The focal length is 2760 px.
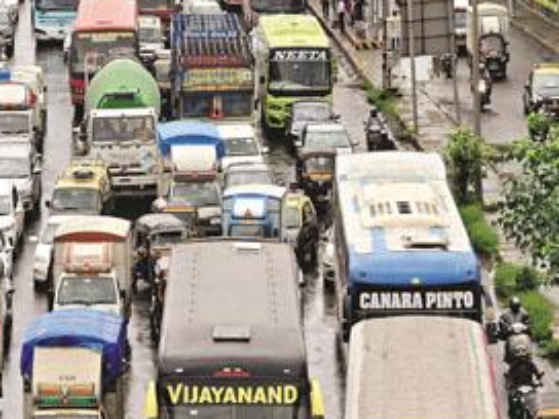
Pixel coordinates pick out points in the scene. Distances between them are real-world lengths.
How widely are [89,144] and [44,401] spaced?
23.1 m

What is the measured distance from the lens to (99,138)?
62.7 meters

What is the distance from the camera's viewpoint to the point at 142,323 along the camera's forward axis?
5197 centimetres

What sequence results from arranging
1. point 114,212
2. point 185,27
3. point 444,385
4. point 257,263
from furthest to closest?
point 185,27, point 114,212, point 257,263, point 444,385

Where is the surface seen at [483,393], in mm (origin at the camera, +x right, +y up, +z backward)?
(2566, -2312, -34911)

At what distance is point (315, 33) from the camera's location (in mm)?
72957

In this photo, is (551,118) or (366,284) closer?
(366,284)

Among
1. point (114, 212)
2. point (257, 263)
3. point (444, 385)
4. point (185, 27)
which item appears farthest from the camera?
point (185, 27)

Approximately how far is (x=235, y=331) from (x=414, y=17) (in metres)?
36.5

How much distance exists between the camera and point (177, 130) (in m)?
61.6

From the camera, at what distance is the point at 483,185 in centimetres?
6485

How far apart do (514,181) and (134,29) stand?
32.6 metres

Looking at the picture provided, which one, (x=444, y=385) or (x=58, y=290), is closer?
(x=444, y=385)

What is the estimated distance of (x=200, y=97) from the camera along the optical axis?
68.4 m

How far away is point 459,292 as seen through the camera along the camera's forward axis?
137 ft

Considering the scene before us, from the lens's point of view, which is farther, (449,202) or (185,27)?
(185,27)

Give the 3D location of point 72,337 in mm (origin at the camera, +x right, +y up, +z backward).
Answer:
(-3078, -1917, -41117)

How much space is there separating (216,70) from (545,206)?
971 inches

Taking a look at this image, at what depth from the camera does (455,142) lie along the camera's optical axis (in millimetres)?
61857

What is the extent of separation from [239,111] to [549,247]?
25.4m

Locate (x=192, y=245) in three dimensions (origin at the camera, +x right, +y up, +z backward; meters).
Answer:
(-1.35, -0.56, -42.74)

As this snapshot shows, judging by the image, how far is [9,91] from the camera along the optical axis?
69.3m

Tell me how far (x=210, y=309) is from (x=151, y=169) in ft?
80.0
